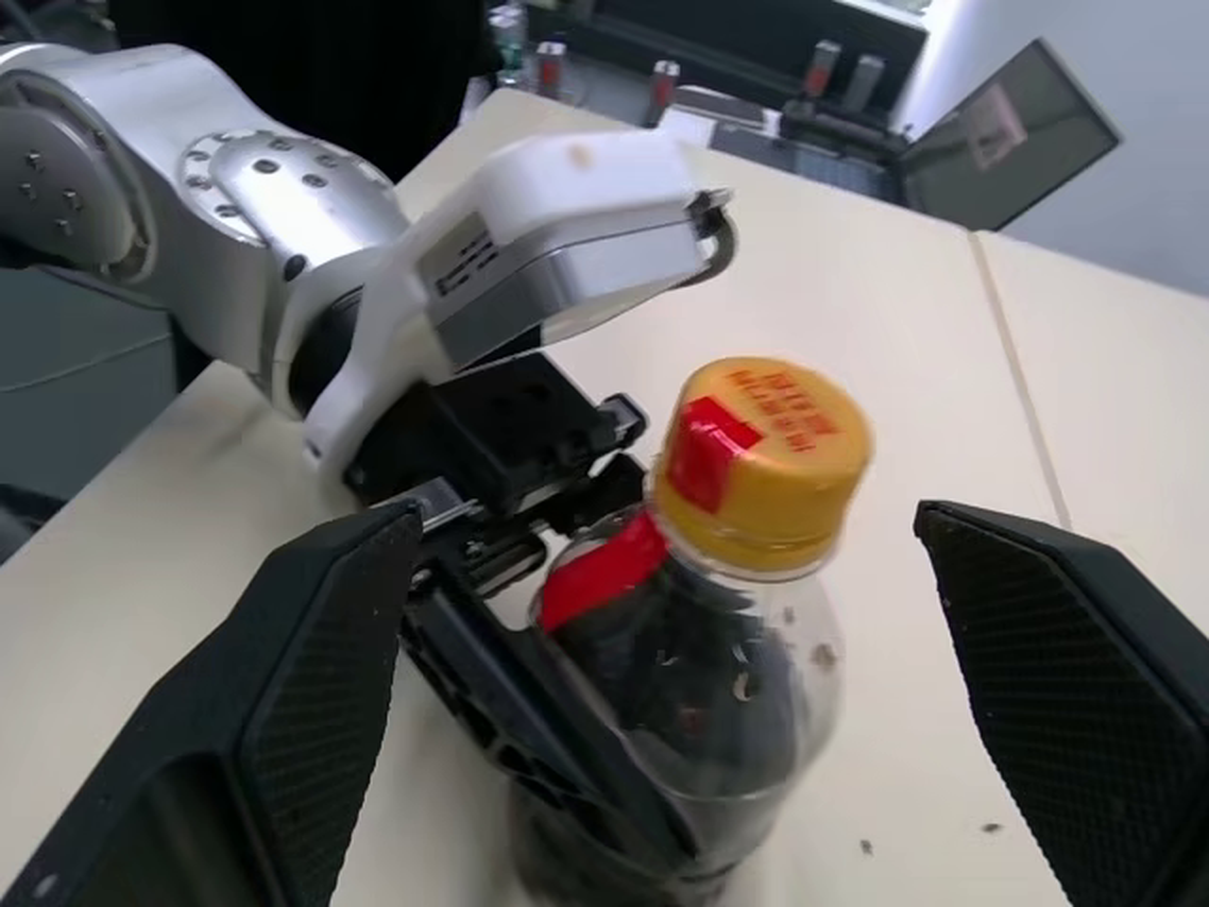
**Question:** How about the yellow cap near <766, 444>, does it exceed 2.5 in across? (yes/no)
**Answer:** no

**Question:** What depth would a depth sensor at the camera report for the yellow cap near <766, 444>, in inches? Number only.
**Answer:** 4.0

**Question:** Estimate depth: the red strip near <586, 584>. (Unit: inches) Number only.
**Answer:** 5.3

